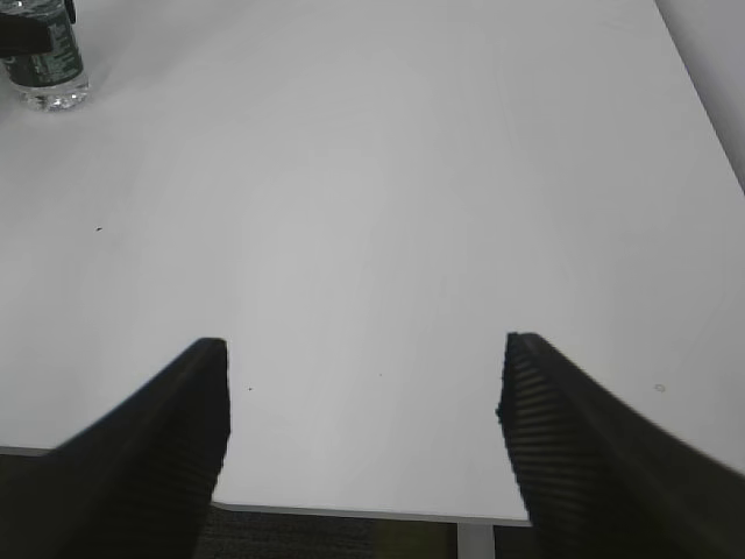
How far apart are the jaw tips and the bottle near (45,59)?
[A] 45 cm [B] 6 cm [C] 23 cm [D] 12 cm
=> A
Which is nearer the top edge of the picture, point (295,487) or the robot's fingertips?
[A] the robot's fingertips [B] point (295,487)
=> A
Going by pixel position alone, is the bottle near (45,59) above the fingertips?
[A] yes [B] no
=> A
